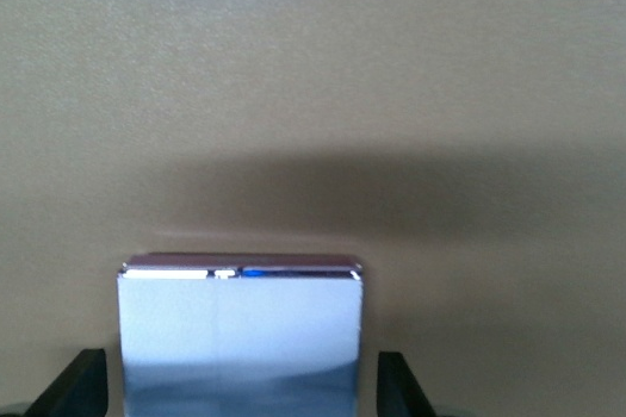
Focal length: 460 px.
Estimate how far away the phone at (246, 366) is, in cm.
13.8
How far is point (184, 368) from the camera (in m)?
0.139
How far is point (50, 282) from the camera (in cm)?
15.6
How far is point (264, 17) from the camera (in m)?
0.139
